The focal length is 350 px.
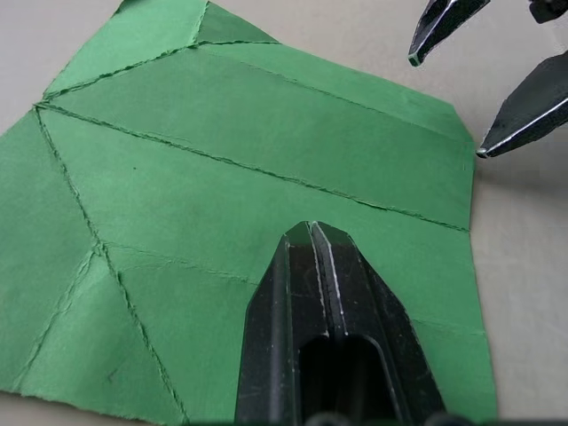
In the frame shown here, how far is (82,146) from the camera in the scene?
100mm

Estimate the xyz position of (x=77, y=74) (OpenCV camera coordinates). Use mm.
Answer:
(-67, -44, 112)

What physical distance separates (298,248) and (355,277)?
1.6cm

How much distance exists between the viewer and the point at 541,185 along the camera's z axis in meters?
0.136

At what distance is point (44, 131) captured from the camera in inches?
3.92

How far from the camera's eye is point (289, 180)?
4.35 inches

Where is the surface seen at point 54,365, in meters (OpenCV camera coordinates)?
(-0.048, 0.032, 0.072)

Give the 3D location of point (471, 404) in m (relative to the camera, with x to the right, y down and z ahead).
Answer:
(0.048, 0.049, 0.088)

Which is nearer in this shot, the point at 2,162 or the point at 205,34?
the point at 2,162

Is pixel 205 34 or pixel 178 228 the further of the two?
pixel 205 34

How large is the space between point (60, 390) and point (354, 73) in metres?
0.146

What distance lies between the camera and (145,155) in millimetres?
103

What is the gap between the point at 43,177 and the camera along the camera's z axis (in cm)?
9.3

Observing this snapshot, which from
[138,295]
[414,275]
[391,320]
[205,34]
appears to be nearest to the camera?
[391,320]

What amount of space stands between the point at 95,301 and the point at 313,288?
5.1 centimetres

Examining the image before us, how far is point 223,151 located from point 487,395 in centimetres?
10.0

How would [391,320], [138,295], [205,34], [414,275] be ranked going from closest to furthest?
[391,320] < [138,295] < [414,275] < [205,34]

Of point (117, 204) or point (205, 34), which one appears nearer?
point (117, 204)

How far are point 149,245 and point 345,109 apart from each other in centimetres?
8.6

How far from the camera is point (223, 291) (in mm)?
88

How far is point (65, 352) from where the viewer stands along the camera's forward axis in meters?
0.073

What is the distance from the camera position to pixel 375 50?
0.166 m

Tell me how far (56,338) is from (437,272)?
0.101 metres
